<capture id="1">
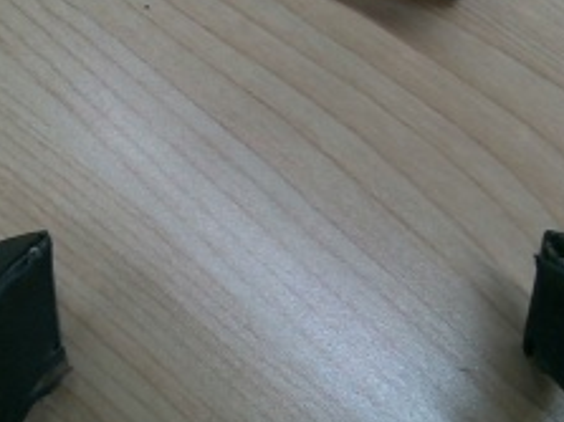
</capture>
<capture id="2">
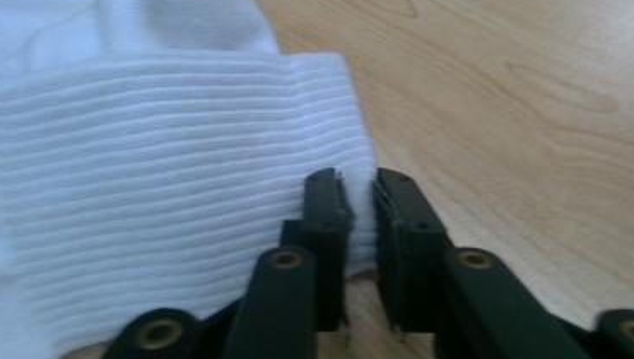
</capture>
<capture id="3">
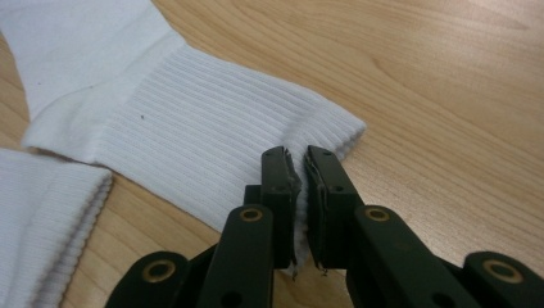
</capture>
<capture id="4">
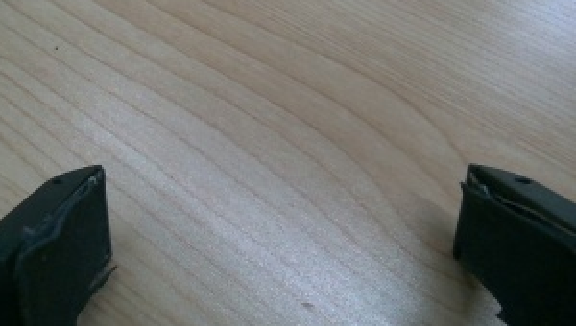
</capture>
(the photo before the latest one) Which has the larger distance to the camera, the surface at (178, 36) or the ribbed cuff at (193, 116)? The surface at (178, 36).
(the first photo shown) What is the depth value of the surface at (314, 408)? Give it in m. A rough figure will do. 0.10 metres.
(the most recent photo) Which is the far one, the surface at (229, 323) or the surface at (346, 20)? The surface at (346, 20).
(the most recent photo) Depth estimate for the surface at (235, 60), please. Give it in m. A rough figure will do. 0.13 metres.
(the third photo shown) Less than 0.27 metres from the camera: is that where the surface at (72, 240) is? Yes.
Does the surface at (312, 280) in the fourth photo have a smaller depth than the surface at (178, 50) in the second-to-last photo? Yes.
